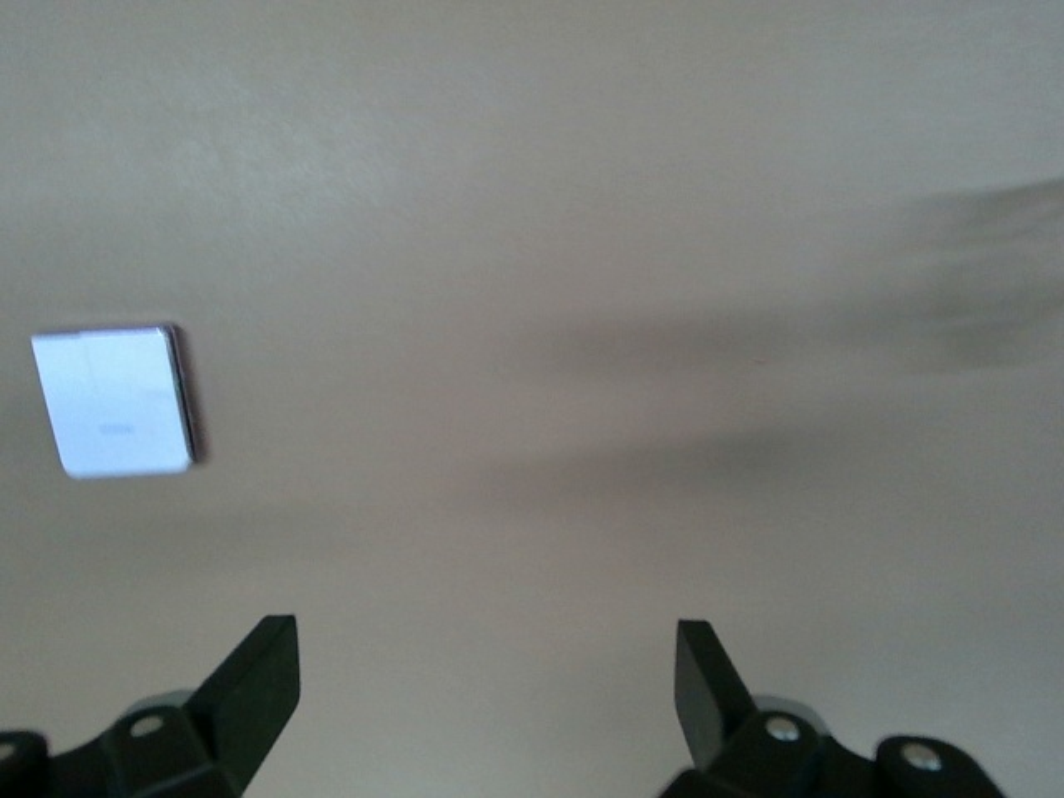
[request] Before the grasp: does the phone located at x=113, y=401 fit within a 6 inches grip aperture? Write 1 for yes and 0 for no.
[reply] 1
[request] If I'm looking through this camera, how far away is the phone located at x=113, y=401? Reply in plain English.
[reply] Roughly 14.9 inches from the viewpoint.
